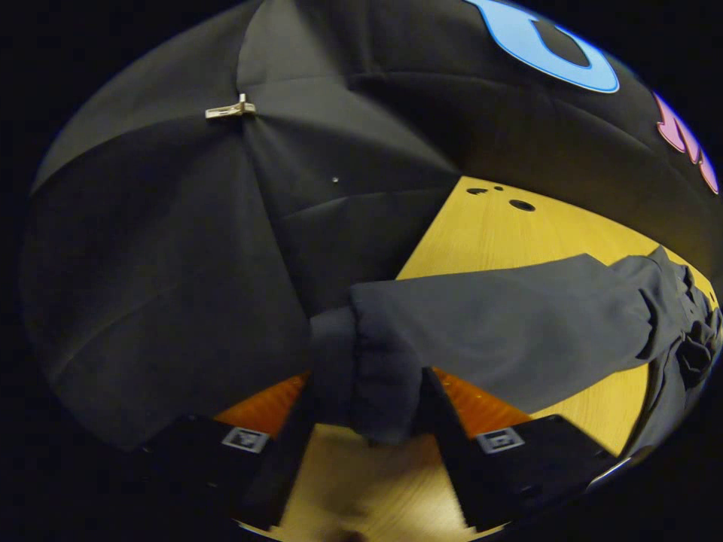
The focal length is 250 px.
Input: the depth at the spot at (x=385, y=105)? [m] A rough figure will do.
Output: around 0.38m
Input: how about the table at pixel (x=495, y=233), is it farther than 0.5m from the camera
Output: nope
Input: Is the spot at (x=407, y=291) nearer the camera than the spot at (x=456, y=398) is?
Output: nope
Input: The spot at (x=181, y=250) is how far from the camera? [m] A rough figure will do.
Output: around 0.32m
